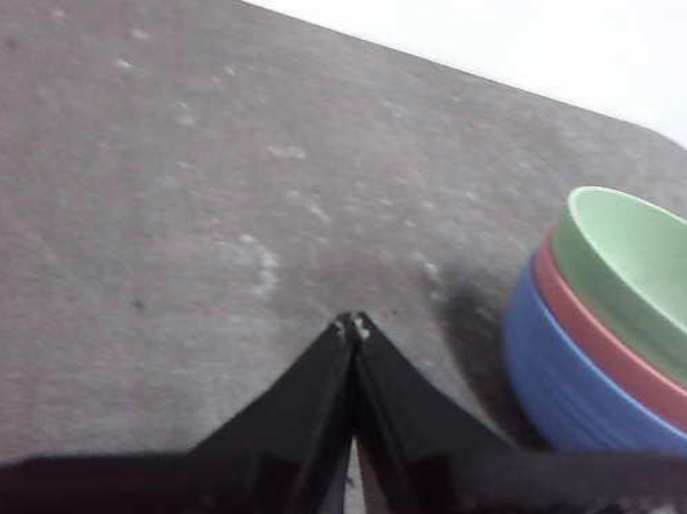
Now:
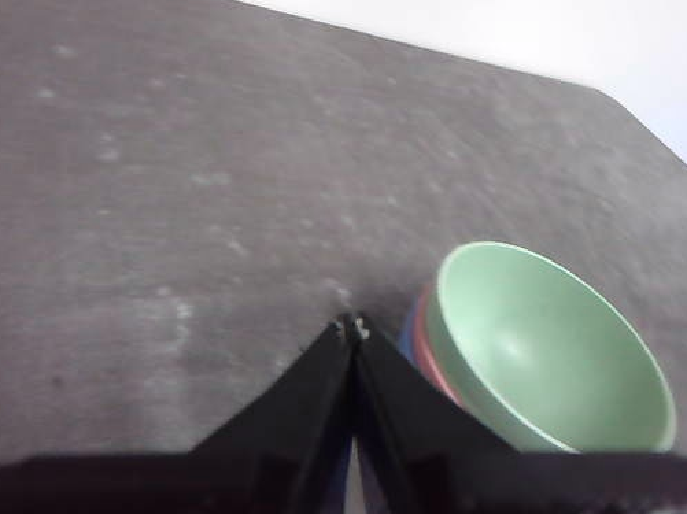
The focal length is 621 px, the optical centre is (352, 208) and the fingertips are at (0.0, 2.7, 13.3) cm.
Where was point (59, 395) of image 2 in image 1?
[141, 317]
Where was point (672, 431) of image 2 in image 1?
out of view
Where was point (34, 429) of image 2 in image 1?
[113, 347]
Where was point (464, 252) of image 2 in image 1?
[585, 192]
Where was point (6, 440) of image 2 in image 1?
[81, 352]
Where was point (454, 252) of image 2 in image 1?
[576, 190]
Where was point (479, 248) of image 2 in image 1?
[601, 192]
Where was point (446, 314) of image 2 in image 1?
[582, 236]
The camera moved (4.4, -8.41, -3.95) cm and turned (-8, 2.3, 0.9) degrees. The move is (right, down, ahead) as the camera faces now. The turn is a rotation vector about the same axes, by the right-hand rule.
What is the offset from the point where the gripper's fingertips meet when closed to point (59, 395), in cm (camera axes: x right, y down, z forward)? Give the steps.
Match in image 1: (141, 317)
Lens distortion: small
Corrected for the turn = (141, 317) rotated by (8, -2.3, -0.9) degrees = (117, 234)
Shift in y = 234 − 395 = -161 px
Pixels from centre = 234 − 208 = 26 px
Depth = (focal length × move down − pixels from centre × move ahead) / shift = (621 × (-8.41) − 26 × (-3.95)) / (-161) = (-5222.61 − (-102.7)) / (-161) = -5119.91 / (-161) = 31.8 cm
Right of the camera = (x − centre x) × depth / focal length = (59 − 352) × 31.8 / 621 = -15.0 cm
Down from the camera = (y − centre y) × depth / focal length = (395 − 208) × 31.8 / 621 = 9.6 cm
From the fingertips = (right, down, depth) − fingertips = (-15.0, 9.6, 31.8) − (0.0, 2.7, 13.3) = (-15.0, 6.9, 18.5) cm
Between the fingers? no
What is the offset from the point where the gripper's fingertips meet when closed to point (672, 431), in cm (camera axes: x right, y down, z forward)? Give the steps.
Match in image 1: out of view, so can't triangulate
Depth by eye ≈ 32.5 cm
Right of the camera ≈ 16.6 cm
Down from the camera ≈ 11.6 cm
From the fingertips = (right, down, depth) − fingertips = (16.6, 11.6, 32.5) − (0.0, 2.7, 13.3) = (16.6, 8.9, 19.2) cm
Between the fingers? no
